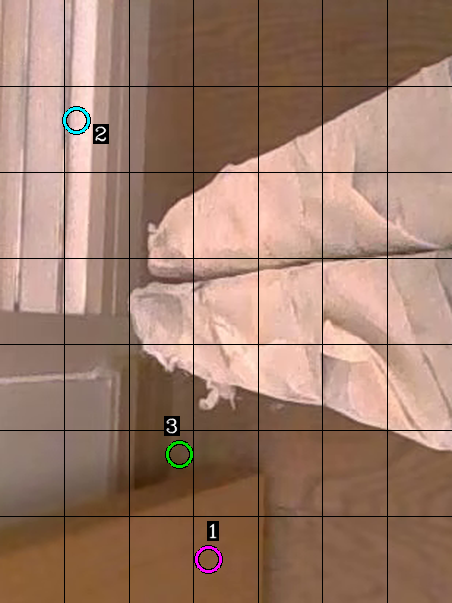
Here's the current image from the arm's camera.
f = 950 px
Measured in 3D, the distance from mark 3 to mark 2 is 28.4 centimetres.
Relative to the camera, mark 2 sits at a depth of 77.0 centimetres.
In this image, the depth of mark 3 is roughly 79.2 centimetres.
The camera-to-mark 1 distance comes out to 64.3 centimetres.
